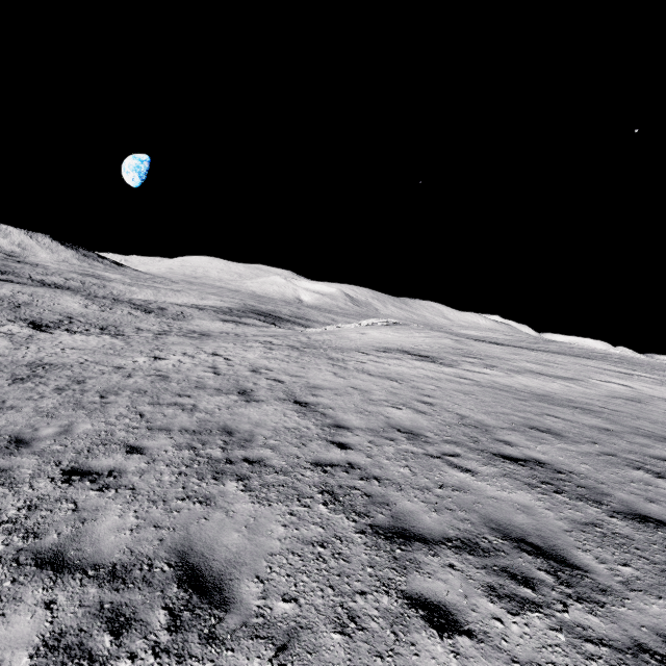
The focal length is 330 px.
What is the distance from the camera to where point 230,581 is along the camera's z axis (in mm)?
3520

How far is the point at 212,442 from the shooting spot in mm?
7031

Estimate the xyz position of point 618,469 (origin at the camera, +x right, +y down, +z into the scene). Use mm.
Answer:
(6105, 2925, 7117)

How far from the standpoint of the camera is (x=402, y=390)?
12695 millimetres

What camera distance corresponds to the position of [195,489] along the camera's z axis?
17.1ft

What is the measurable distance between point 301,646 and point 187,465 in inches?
153

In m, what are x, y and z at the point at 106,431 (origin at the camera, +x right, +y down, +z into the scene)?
(-5.02, 2.18, 7.39)

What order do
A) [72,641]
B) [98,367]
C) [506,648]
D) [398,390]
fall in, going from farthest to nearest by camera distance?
[98,367], [398,390], [506,648], [72,641]

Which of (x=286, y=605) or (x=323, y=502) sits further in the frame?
(x=323, y=502)

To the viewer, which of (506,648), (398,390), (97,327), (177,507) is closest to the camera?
(506,648)

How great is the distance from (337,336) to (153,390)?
20.6 m

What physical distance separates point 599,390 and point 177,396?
762 inches

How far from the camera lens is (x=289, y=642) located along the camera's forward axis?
9.55ft

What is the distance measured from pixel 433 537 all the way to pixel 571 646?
5.34 feet

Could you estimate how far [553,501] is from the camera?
5.55 metres

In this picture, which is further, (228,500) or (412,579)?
(228,500)

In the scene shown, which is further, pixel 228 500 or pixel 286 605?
pixel 228 500

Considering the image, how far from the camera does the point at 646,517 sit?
17.5 feet

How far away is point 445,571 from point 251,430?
17.1 ft

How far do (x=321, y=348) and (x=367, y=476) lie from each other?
18402mm

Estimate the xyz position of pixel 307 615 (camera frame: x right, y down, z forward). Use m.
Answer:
(-0.24, 2.70, 3.18)

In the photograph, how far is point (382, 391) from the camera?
12.3m

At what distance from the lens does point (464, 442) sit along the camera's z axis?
25.8ft
